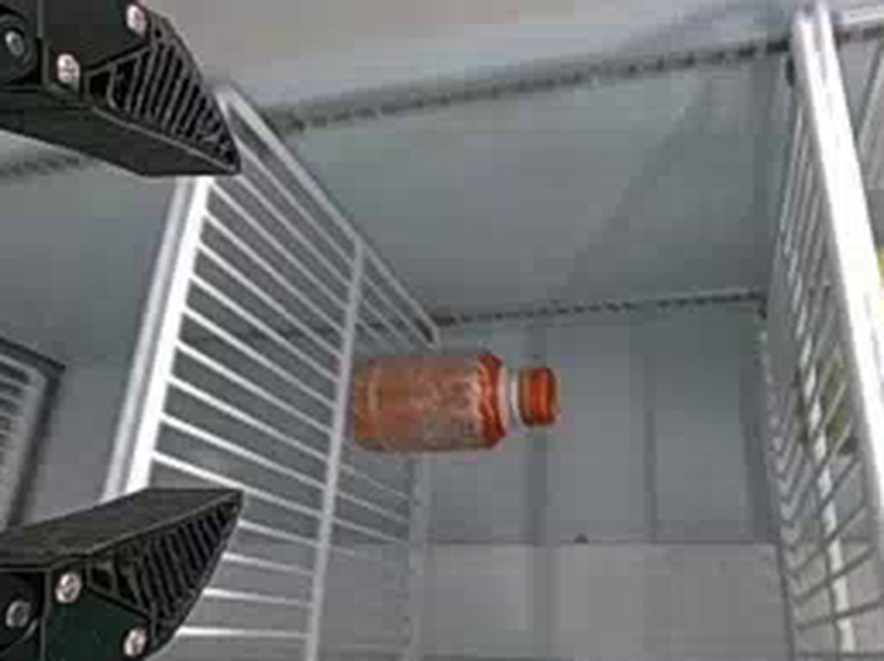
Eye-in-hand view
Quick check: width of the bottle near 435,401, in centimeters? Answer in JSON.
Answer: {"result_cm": 6.0}
